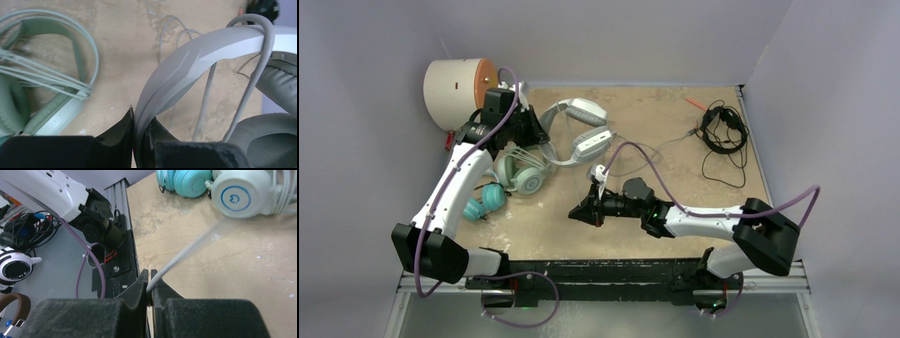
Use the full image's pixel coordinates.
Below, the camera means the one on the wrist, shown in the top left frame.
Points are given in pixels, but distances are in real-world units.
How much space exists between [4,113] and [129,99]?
0.776 ft

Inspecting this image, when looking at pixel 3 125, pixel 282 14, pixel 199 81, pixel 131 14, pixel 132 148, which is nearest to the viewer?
pixel 132 148

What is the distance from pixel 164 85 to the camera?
0.298ft

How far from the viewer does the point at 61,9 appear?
0.30 metres

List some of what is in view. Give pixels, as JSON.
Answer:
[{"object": "grey ear cup", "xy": [276, 140]}]

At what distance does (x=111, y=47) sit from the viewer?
352 millimetres

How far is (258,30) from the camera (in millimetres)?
87

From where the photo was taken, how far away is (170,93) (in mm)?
90

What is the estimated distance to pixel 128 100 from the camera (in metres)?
0.39

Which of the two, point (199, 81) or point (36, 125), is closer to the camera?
point (36, 125)

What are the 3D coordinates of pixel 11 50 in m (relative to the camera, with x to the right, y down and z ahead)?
(-0.252, -0.064, 0.269)

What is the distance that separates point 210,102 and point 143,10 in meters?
0.38

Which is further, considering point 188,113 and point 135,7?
point 188,113

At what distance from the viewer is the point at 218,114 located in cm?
56.5

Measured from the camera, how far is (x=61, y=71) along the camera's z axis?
1.016 ft

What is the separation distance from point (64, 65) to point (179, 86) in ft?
0.99

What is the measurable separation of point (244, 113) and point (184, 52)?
693 millimetres

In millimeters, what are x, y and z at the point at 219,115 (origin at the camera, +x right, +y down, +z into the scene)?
(260, 115, 567)
